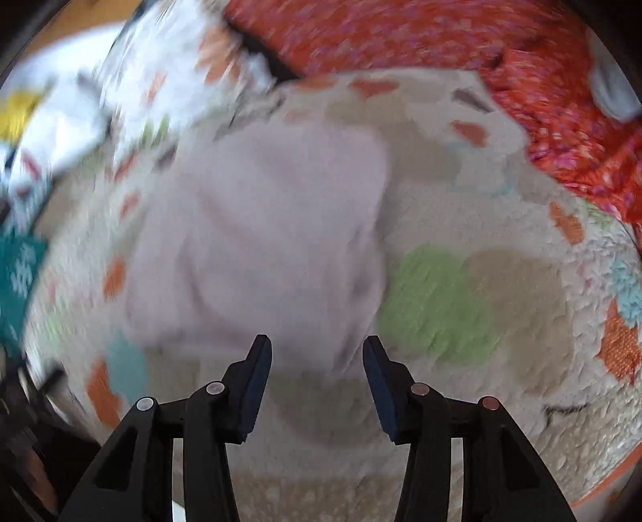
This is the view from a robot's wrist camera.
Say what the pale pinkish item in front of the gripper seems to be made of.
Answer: It seems to be made of soft fabric.
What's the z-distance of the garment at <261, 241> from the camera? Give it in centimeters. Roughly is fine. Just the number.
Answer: 16
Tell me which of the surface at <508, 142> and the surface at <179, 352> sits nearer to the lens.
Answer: surface at <179, 352>
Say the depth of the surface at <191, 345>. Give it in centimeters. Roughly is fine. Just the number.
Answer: 16
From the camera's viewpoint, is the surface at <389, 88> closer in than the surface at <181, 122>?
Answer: Yes.
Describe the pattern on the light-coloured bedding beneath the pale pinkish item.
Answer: It has scattered leaf-like and rounded shapes in orange, green, beige and blue on an off-white background.
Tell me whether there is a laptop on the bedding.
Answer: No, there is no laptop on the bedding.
